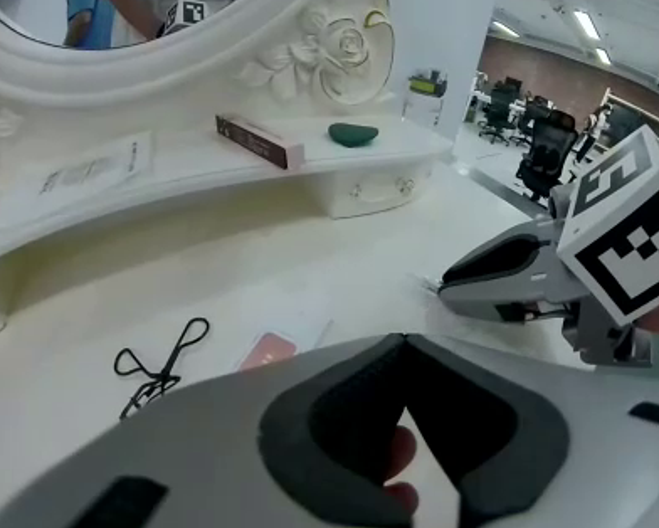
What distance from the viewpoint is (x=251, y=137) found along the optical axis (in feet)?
0.702

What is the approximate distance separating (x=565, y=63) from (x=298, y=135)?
5641mm

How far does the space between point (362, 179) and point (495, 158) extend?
3.734m

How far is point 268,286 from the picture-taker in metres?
0.240

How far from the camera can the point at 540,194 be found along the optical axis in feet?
6.152

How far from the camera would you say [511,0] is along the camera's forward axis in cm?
188.1

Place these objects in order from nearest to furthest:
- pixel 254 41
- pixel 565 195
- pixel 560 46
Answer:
pixel 565 195, pixel 254 41, pixel 560 46

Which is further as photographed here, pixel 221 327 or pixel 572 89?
pixel 572 89

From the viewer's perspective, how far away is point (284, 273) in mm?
251

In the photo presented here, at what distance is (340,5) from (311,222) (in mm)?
266

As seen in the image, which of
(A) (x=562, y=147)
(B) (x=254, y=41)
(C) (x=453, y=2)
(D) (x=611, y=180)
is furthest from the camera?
(A) (x=562, y=147)

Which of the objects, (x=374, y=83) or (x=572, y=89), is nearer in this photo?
(x=374, y=83)

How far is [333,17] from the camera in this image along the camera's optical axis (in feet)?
0.704

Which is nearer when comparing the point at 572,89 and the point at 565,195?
the point at 565,195

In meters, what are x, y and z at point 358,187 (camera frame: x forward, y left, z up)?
(0.278, -0.031, 0.086)

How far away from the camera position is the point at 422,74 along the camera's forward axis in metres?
0.315

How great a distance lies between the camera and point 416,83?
1.058ft

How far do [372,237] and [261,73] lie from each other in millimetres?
230

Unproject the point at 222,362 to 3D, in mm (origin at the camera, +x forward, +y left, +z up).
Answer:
(192, 81, -74)

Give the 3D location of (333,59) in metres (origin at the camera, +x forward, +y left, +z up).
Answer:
(0.245, 0.009, 0.239)

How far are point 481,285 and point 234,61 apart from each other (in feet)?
1.047

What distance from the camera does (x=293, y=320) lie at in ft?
0.715

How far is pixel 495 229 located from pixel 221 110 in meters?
0.382
